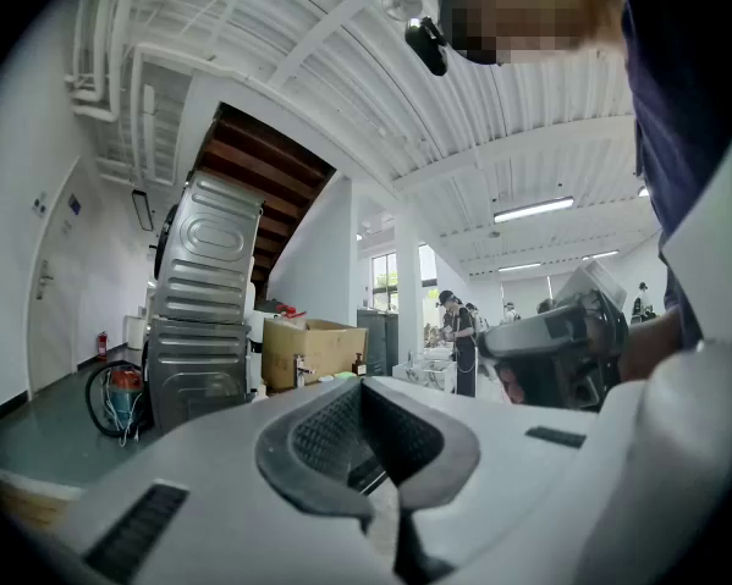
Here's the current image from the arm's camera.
Input: Distance of pixel x=401, y=347 from the lens? A rough figure will do.
Output: 2.1 m
Input: Say how far pixel x=422, y=376 is from pixel x=457, y=249. A rough figure will do.
Output: 3.7 m
Input: From the camera, how far is pixel x=457, y=249? A rough figure will do.
Output: 4.2 m
Input: Quick one: depth of pixel x=422, y=376? A rough figure will do.
Output: 1.4 m
Input: what is distance of pixel x=460, y=144 to the camera
A rough figure will do.
Output: 1.5 m
